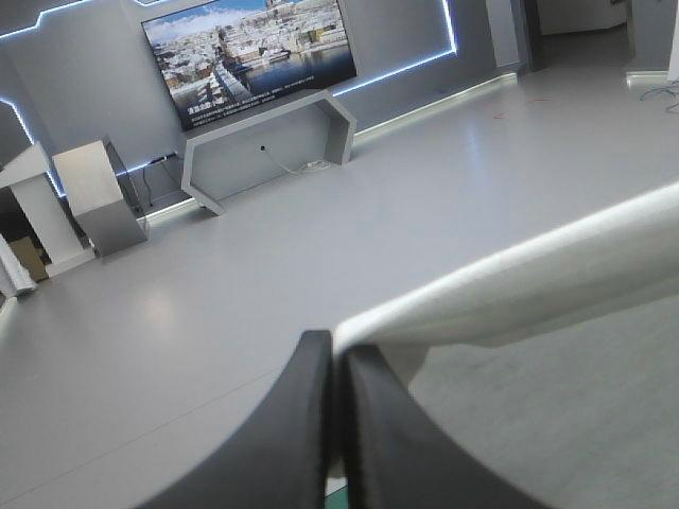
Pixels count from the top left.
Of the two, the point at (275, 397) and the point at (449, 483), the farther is the point at (275, 397).
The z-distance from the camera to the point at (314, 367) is 3.8 in.
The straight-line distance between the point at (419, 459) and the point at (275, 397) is 1.1 in.
